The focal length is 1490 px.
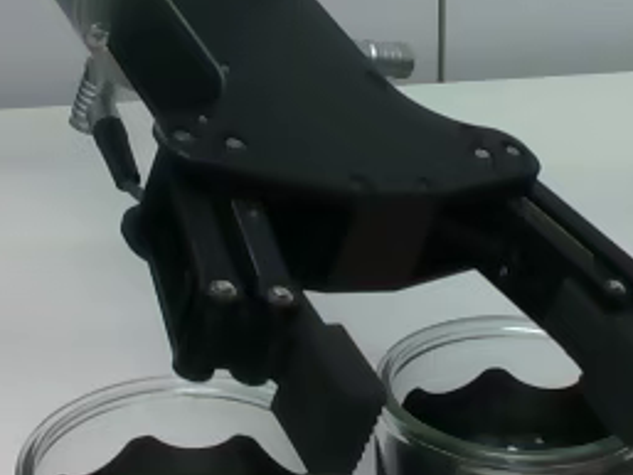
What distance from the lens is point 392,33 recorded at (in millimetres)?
776

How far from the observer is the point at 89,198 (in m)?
0.625

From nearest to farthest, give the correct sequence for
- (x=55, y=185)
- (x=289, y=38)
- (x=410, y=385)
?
1. (x=289, y=38)
2. (x=410, y=385)
3. (x=55, y=185)

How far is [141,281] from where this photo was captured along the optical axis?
0.555 m

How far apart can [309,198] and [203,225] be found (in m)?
0.023

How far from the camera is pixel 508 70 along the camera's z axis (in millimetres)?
792

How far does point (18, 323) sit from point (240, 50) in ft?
0.732

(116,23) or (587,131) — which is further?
(587,131)

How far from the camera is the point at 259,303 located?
0.913 ft

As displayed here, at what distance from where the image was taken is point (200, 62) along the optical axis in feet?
1.093

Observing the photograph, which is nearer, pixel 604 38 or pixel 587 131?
pixel 587 131

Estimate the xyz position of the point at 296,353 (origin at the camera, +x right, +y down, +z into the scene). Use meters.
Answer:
(-0.004, 0.021, 0.276)

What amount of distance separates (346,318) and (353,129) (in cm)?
21.2

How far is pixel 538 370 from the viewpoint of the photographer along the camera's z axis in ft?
1.412

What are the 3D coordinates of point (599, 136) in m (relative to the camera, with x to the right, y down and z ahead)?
(0.130, -0.046, 0.677)

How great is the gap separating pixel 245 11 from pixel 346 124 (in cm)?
4.8

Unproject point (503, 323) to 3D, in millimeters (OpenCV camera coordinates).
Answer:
(54, 25, 431)

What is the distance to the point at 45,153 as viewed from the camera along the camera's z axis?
672 millimetres

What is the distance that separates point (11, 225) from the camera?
60.4 cm

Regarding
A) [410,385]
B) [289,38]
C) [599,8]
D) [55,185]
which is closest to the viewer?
[289,38]

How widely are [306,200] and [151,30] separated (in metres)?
0.073

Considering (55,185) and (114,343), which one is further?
(55,185)

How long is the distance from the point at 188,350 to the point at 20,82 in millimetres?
499
